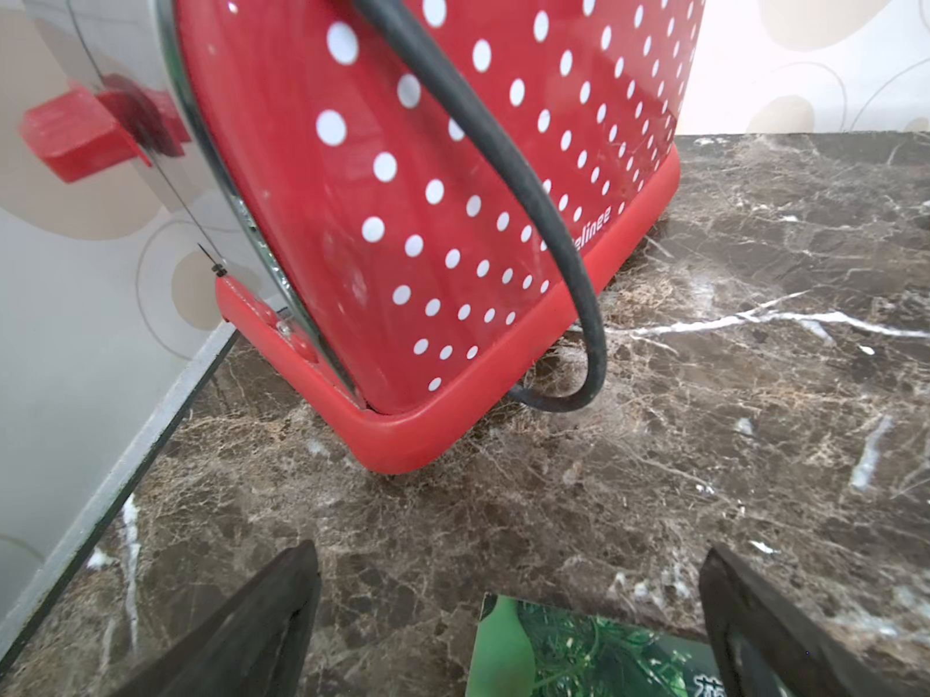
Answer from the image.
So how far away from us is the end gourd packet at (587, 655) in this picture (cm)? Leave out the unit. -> 13.4
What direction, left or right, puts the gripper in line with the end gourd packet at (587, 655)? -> right
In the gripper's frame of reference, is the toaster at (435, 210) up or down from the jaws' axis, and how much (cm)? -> up by 7.0
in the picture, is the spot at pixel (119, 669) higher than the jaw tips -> no
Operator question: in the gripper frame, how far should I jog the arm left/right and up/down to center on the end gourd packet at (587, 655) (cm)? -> right by 2.9; down by 6.1
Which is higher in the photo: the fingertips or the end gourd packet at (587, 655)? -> the fingertips
